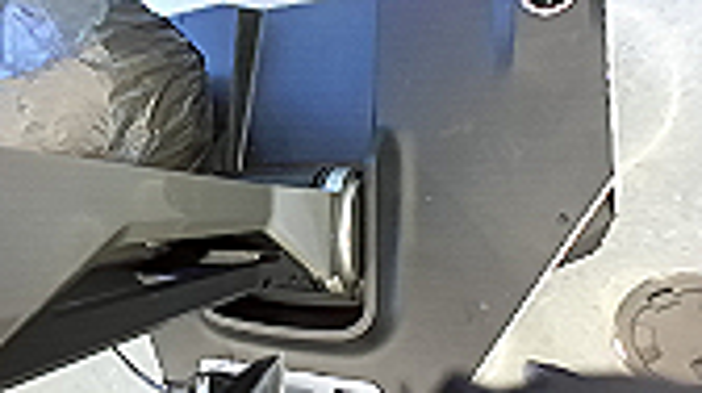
front-most of pixel (507,324), pixel (620,131): Pixel (507,324)
camera-to-pixel (261,140) distance: 0.462 meters
pixel (386,31) camera depth: 0.415 meters
camera-to-pixel (340,361) distance: 0.377 meters
viewer distance to pixel (587,282): 0.634 meters
